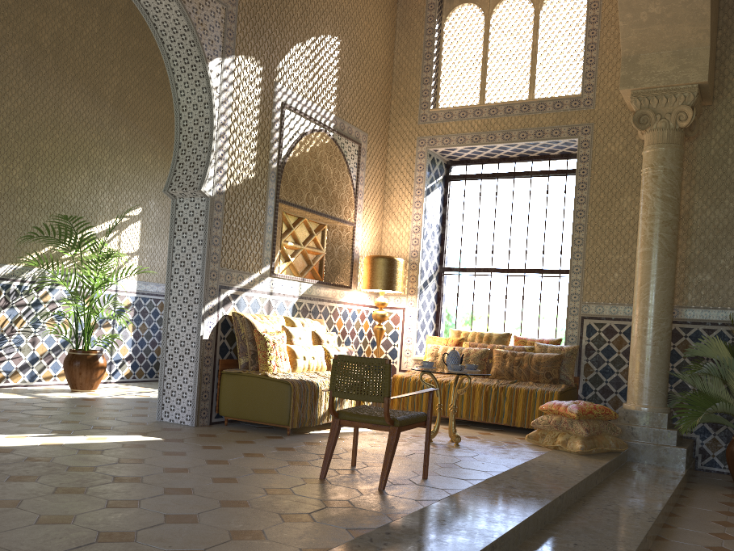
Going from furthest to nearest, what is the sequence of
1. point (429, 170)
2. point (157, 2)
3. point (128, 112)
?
1. point (128, 112)
2. point (429, 170)
3. point (157, 2)

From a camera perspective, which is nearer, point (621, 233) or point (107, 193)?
point (621, 233)

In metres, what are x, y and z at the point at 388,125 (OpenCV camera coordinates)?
(0.42, -2.92, 14.24)

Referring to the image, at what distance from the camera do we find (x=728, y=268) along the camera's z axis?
437 inches

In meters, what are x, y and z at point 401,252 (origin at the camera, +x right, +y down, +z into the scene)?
(0.67, -0.44, 13.84)

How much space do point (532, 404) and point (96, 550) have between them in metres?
7.96

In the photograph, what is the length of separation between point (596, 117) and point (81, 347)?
34.3ft

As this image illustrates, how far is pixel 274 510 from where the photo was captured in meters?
5.48

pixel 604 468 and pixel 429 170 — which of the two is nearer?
pixel 604 468

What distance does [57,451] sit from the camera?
7.21 meters

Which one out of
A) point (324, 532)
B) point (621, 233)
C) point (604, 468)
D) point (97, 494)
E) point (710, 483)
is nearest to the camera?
point (324, 532)

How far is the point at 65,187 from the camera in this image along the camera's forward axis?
13661mm

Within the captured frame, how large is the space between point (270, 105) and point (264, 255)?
88.3 inches

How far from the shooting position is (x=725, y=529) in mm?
7359

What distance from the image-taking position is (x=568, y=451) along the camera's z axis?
9505mm

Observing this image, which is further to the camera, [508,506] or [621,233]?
[621,233]

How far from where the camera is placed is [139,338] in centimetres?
1529

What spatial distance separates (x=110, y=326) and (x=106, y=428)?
6157mm

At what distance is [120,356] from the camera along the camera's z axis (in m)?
14.8

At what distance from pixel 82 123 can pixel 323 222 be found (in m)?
5.32

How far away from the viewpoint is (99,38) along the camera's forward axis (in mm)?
14372

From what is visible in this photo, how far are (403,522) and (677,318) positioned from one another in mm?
7664

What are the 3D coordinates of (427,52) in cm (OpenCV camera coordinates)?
(115, -425, 1400)
